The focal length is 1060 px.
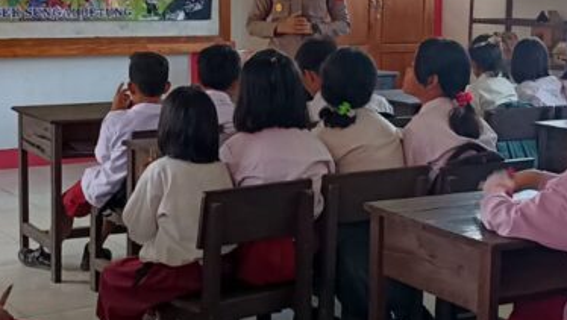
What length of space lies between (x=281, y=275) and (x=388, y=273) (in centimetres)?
42

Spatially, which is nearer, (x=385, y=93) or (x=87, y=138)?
(x=87, y=138)

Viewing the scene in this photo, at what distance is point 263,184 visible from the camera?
110 inches

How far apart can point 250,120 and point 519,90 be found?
221 cm

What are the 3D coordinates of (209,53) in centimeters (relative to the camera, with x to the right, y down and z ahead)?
(-27, -39, 386)

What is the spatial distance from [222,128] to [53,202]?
1.00 meters

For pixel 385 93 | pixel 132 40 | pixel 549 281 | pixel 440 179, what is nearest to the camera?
pixel 549 281

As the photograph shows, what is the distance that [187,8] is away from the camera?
747 centimetres

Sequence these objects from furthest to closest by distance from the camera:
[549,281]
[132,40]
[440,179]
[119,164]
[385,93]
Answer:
[132,40], [385,93], [119,164], [440,179], [549,281]

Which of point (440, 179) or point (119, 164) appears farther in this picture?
point (119, 164)

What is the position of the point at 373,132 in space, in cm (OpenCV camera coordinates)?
(28, -8, 327)

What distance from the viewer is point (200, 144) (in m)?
2.90

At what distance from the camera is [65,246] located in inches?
193

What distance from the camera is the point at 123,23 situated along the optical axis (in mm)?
7214

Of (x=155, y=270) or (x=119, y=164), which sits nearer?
(x=155, y=270)

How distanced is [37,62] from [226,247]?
4.38 metres

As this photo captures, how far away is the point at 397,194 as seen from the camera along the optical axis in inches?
120

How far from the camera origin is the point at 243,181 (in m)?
3.01

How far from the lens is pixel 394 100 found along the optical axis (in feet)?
16.7

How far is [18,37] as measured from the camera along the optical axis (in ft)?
22.4

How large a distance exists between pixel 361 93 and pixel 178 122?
0.64 metres

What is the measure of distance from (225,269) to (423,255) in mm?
694

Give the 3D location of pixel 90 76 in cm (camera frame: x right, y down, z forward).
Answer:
(-132, -57, 724)
